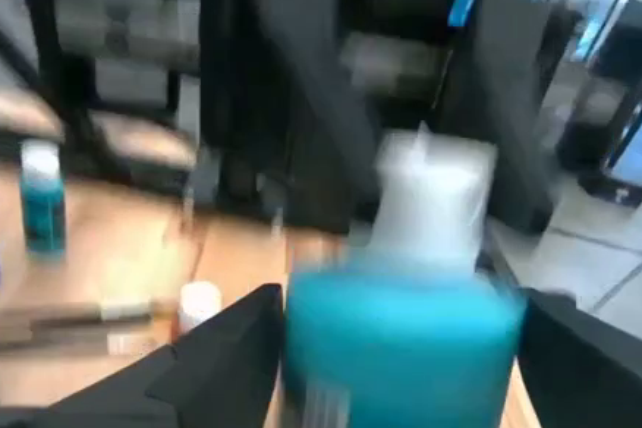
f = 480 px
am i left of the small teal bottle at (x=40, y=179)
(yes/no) No.
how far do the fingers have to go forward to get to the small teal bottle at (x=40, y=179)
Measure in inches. 11.8 in.
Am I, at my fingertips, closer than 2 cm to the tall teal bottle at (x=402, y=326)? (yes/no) No.
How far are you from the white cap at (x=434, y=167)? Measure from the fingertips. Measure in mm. 42 mm.
